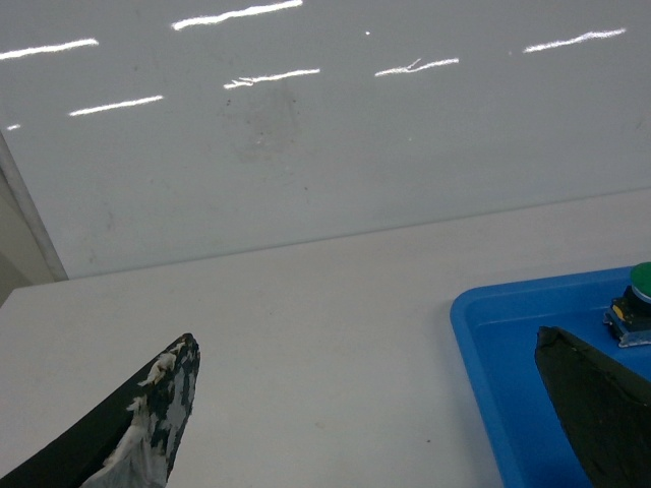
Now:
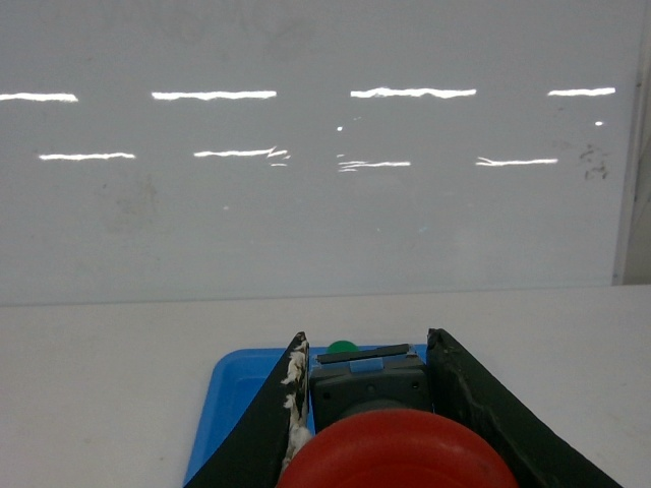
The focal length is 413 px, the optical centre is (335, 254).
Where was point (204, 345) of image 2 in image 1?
[401, 287]
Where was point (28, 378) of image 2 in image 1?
[208, 353]
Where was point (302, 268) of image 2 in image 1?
[487, 176]
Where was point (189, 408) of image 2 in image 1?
[429, 370]
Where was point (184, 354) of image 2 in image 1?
[382, 302]
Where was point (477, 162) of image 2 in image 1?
out of view
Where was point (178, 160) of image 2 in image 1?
[320, 49]
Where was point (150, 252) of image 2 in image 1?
[294, 182]
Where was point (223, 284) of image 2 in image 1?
[387, 209]
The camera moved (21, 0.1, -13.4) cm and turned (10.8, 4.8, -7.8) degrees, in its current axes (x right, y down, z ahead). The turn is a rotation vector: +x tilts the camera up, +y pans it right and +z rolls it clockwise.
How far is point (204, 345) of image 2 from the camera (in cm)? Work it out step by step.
In image 1: (401, 287)
Lens distortion: small
Corrected for the turn = (401, 287) rotated by (-10.8, -4.8, 7.8) degrees = (357, 373)
Shift in x = 357 - 204 = 153 px
Pixels from centre = 357 - 335 = 22 px
Depth = (focal length × move right - pixels from centre × move ahead) / shift = (413 × 21 - 22 × (-13.4)) / 153 = (8673 - (-294.8)) / 153 = 8967.8 / 153 = 58.6 cm
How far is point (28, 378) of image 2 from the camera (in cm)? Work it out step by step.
In image 1: (208, 353)
Lens distortion: small
Corrected for the turn = (208, 353) rotated by (-10.8, -4.8, 7.8) degrees = (140, 422)
Shift in x = 140 - 28 = 112 px
Pixels from centre = 140 - 335 = -195 px
Depth = (focal length × move right - pixels from centre × move ahead) / shift = (413 × 21 - (-195) × (-13.4)) / 112 = (8673 - 2613) / 112 = 6060 / 112 = 54.1 cm
